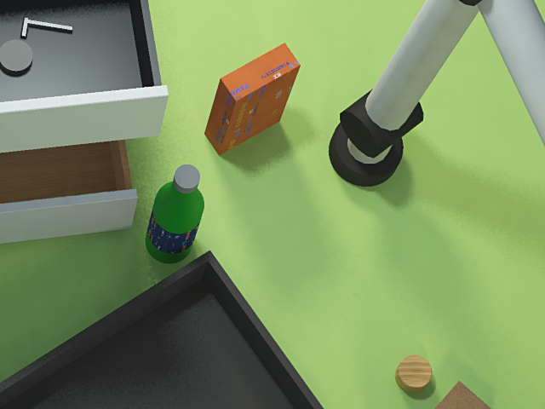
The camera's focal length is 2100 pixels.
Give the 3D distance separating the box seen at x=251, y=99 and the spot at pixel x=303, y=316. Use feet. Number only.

0.9

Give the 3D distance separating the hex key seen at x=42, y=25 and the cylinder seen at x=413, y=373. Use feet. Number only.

2.2

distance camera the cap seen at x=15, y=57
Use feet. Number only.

7.5

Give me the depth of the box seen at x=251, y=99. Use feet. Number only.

8.4

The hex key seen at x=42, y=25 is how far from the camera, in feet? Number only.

7.6

